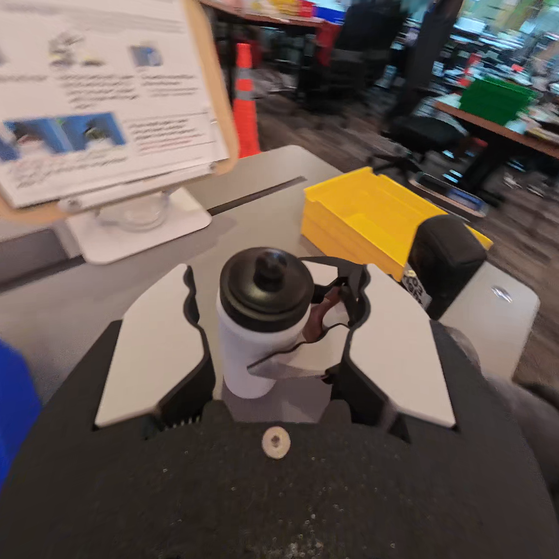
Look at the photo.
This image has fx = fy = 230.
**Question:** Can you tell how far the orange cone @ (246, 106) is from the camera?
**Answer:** The orange cone @ (246, 106) sits about 67 in away.

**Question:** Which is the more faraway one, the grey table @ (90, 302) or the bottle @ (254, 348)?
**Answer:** The grey table lies farther out.

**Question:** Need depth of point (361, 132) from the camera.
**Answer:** I'd say 110 in.

